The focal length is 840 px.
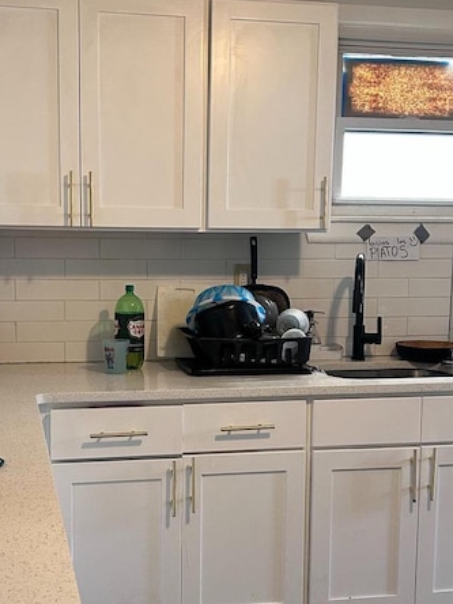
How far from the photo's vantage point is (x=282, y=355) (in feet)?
9.27

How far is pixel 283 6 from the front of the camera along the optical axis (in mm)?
2852

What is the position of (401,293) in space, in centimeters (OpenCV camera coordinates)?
(69, -3, 337)

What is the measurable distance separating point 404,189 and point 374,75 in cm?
46

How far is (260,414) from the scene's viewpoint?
8.69 feet

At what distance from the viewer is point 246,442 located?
2648 millimetres

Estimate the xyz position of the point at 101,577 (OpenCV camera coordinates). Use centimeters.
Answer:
(-39, 86, 254)

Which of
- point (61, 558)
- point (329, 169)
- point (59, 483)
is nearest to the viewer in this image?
point (61, 558)

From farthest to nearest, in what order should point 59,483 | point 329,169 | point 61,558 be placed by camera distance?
point 329,169 → point 59,483 → point 61,558

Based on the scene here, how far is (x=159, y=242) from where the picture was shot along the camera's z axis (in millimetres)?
3125

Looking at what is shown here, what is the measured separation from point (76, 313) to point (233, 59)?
3.42ft

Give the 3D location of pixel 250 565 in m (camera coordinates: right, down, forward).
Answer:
(0.08, 0.86, 2.69)

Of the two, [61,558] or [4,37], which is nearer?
[61,558]

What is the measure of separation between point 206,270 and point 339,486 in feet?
3.14

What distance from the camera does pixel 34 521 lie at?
55.1 inches

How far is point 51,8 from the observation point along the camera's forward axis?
2.65 meters

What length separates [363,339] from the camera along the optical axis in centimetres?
322

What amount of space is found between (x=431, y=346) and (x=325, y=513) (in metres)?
0.85

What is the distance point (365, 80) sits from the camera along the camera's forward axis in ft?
11.1

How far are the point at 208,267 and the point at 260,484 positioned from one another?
90 centimetres

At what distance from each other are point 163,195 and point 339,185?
88 cm

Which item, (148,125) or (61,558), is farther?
(148,125)
